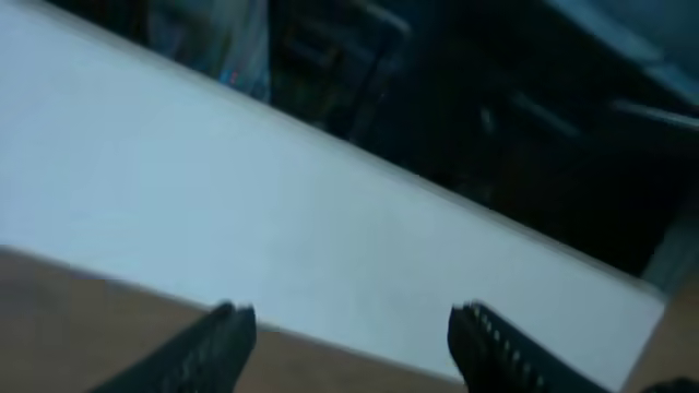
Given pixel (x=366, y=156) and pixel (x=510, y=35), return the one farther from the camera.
Looks like pixel (x=510, y=35).
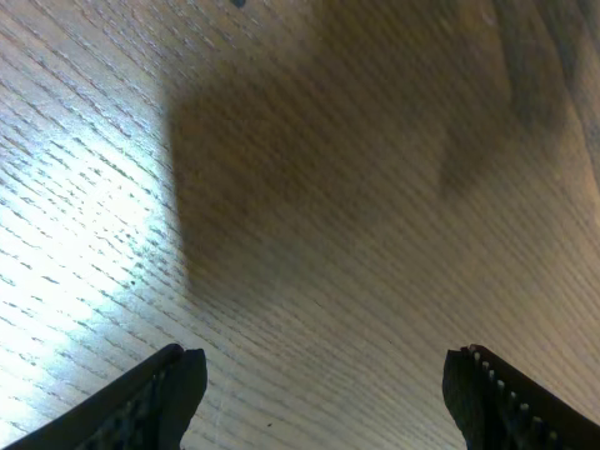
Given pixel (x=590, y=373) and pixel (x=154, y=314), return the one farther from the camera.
Looks like pixel (x=590, y=373).
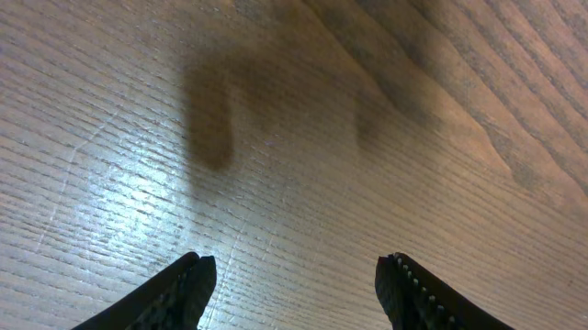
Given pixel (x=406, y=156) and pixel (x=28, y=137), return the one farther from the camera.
Looks like pixel (x=406, y=156).
